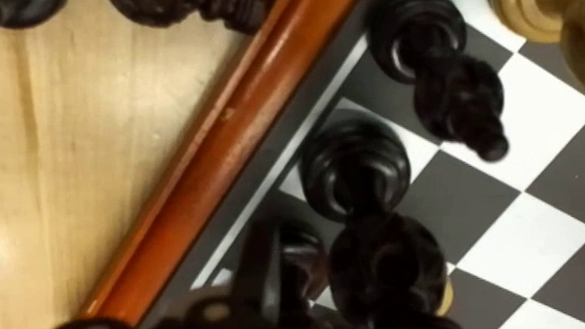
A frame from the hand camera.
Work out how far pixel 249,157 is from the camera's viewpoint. It's roughly 0.218 metres from the lens.
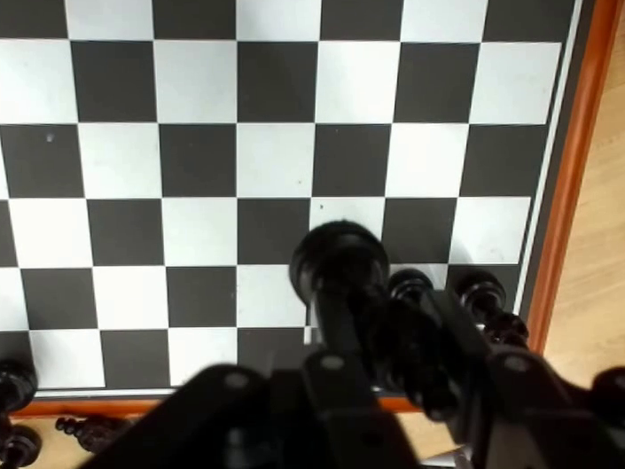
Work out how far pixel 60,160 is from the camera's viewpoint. It's roughly 0.326 metres from the lens.
